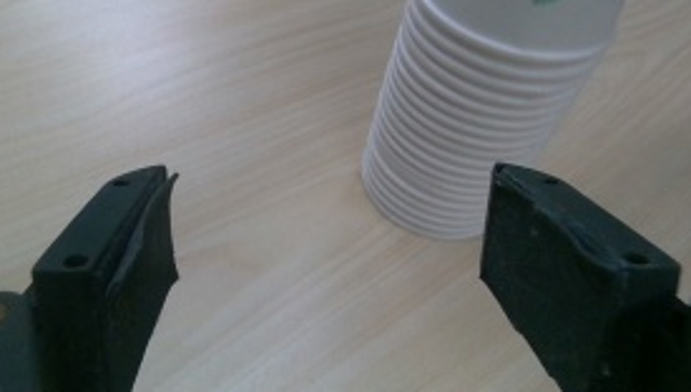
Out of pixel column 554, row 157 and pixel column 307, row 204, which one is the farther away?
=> Pixel column 554, row 157
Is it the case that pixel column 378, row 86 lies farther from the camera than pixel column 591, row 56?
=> Yes
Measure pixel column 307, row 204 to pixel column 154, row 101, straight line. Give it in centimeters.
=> 10.3 cm
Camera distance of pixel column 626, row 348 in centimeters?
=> 7.6 cm
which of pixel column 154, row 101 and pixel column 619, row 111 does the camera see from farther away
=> Pixel column 619, row 111
